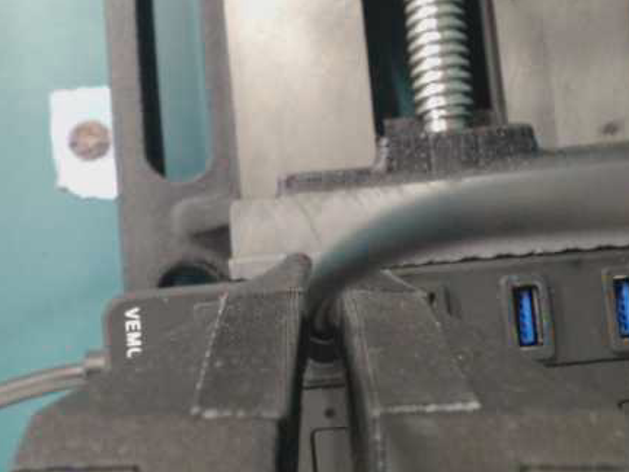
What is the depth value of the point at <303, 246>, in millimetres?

193 mm

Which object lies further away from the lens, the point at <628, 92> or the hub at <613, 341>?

the point at <628, 92>

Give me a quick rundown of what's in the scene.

Two dark gripper fingers are at a thick dark cable, in front of a black device with blue USB ports. Behind it is a clamp-like fixture with metal surfaces and a threaded screw. A teal surface shows on the left, with a small round brownish item on a white patch.

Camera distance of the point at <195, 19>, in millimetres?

257 mm

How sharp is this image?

Somewhat soft and grainy

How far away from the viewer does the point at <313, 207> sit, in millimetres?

195 mm

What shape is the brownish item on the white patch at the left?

Round, like a disc

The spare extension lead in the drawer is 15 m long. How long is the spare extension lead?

15 m

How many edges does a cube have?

A cube has 12 edges.

